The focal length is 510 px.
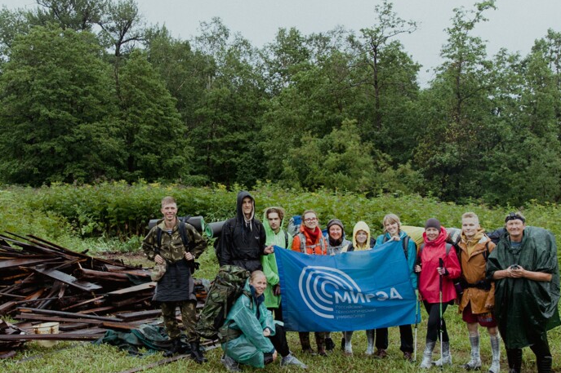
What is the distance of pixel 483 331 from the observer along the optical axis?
26.1ft

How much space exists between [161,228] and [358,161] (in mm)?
25450

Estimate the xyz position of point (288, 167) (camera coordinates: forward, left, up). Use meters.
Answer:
(32.70, -0.46, 1.13)

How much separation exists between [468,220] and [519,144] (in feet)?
99.0

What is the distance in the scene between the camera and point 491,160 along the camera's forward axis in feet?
110

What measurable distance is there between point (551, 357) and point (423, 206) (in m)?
6.89

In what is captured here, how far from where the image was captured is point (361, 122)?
36.7 meters

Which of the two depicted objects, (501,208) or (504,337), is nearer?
(504,337)

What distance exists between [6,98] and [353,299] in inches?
1379

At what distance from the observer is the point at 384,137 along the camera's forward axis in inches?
1425

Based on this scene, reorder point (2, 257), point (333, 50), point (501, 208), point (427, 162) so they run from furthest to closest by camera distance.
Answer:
point (333, 50)
point (427, 162)
point (501, 208)
point (2, 257)

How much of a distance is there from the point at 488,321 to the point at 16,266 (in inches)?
287

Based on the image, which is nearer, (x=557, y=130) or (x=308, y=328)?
(x=308, y=328)

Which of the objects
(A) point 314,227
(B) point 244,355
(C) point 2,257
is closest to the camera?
(B) point 244,355

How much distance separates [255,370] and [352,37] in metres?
44.1

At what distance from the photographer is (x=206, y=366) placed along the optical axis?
19.0 ft

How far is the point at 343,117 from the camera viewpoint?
3449 cm

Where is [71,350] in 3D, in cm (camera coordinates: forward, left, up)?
(622, 270, -212)

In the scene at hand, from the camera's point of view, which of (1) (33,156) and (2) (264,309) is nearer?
(2) (264,309)

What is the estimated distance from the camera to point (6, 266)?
8.18m

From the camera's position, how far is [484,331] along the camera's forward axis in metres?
7.94

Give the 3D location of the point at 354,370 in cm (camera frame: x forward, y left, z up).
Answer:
(577, -85, -212)

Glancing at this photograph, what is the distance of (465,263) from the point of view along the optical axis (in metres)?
5.92
